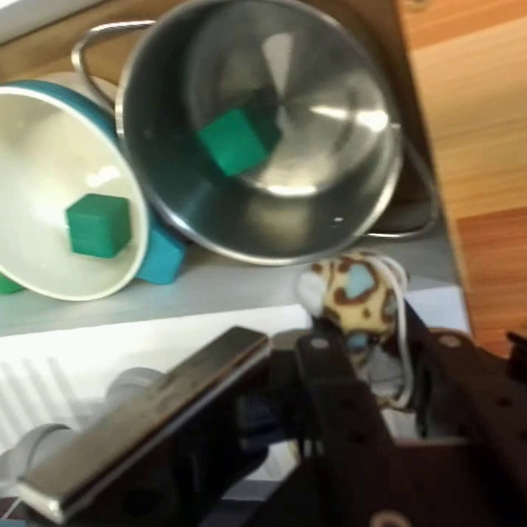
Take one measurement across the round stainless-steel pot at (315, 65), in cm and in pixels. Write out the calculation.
True size ≈ 12.9 cm
Edge pixels: (118, 132), (401, 132)
Size in pixels = 401 - 118 = 283 px
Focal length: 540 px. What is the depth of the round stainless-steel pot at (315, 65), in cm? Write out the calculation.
Distance from the camera = focal length * true size / size in pixels = 540 * 12.9 / 283 = 24.6 cm
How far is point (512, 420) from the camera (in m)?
0.09
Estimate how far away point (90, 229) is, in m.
0.32
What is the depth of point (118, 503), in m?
0.09
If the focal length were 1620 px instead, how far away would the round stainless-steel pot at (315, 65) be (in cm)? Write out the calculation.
Distance from the camera = focal length * true size / size in pixels = 1620 * 12.9 / 283 = 73.8 cm
